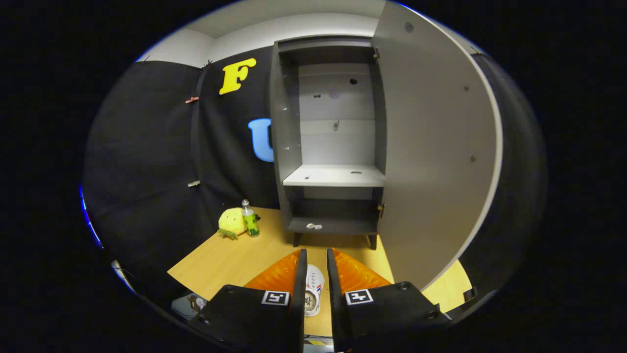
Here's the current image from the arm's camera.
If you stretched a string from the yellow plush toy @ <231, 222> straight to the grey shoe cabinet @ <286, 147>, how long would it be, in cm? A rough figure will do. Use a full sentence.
As the crow flies, the yellow plush toy @ <231, 222> to the grey shoe cabinet @ <286, 147> is 46 centimeters.
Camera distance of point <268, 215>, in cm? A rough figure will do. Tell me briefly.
Point <268, 215> appears at a camera distance of 88 centimeters.
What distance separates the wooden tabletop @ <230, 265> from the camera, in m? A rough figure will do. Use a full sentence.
The wooden tabletop @ <230, 265> has a depth from the camera of 0.48 meters.
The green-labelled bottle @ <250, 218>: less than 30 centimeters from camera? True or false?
false
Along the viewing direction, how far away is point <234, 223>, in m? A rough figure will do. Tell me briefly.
The camera sees point <234, 223> at a depth of 0.65 meters.
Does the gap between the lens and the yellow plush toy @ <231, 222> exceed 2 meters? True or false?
false
